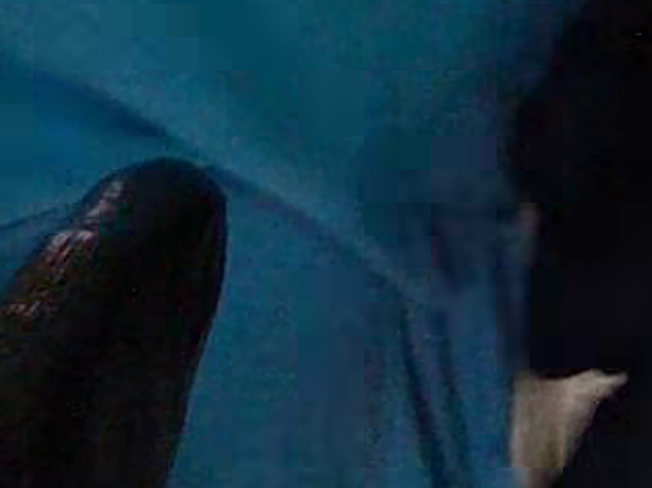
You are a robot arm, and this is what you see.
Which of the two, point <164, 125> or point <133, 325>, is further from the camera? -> Point <164, 125>.
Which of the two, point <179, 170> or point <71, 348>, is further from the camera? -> Point <179, 170>.
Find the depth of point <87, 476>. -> Approximately 7.2 centimeters.
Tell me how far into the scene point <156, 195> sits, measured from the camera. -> Approximately 9.0 centimeters.
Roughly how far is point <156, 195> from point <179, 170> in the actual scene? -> Approximately 1.0 centimeters.
